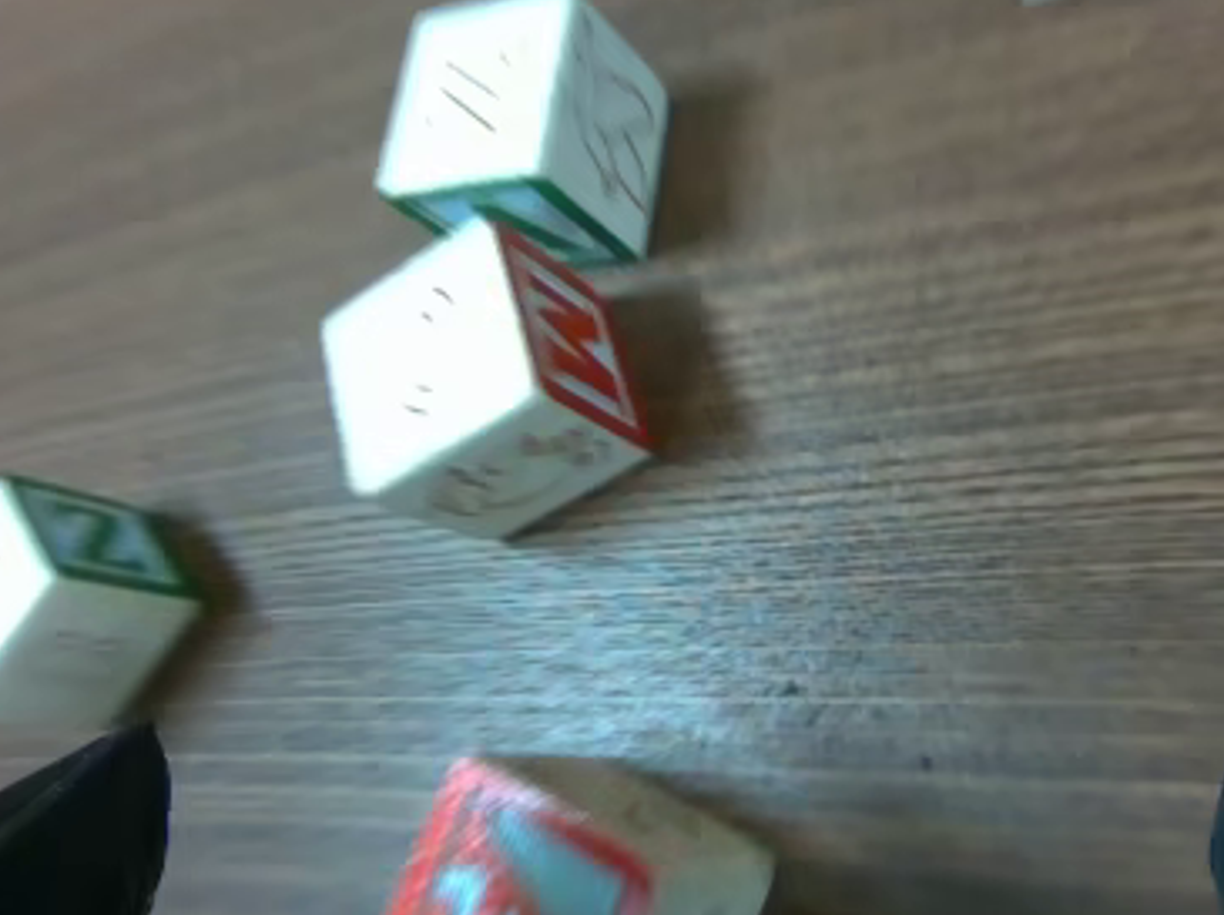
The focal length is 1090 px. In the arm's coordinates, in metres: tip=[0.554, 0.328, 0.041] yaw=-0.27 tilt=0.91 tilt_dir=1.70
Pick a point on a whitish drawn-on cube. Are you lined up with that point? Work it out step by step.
Whitish drawn-on cube: at (534, 108)
Spot straight below the gripper: (851, 804)
Error right in the image ≈ -0.030 m
Error up in the image ≈ 0.090 m
Image right, in the arm's axes = (cos(yaw), sin(yaw)) = (cos(-0.27), sin(-0.27)) = (0.964, -0.267)
Image up, in the arm's axes = (-sin(yaw), cos(yaw)) = (0.267, 0.964)
Move = error right × image right + error up × image up = -0.030 × (0.964, -0.267) + 0.090 × (0.267, 0.964) = (-0.005, 0.095) m
Goal = tip + move = (0.554, 0.328) + (-0.005, 0.095) = (0.549, 0.423) m
Distance to move = √((-0.005)² + 0.095²) = 0.095 m
Lined up (within 0.02 m)? 0.095 ≥ 0.02, so no
